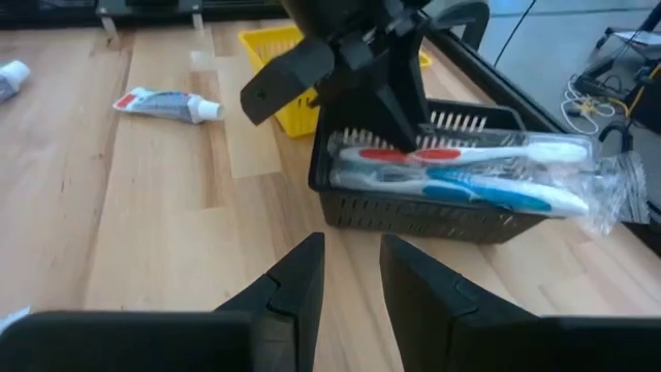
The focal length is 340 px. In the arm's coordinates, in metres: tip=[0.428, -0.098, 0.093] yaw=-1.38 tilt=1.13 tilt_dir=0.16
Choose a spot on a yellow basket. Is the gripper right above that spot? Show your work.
Yellow basket: at (266, 42)
Spot straight below the gripper: (334, 354)
Gap right in the picture ≈ -0.068 m
Gap up in the picture ≈ 0.273 m
Picture right, in the arm's axes = (cos(yaw), sin(yaw)) = (cos(-1.38), sin(-1.38)) = (0.190, -0.982)
Picture up, in the arm's axes = (-sin(yaw), cos(yaw)) = (0.982, 0.190)
Move = gap right * picture right + gap up * picture up = -0.068 * (0.190, -0.982) + 0.273 * (0.982, 0.190) = (0.255, 0.119) m
New position = tip + move = (0.428, -0.098) + (0.255, 0.119) = (0.683, 0.021) m
Length of the move = sqrt(0.255^2 + 0.119^2) = 0.281 m
Lined up (within 0.02 m)? 0.281 >= 0.02, so no
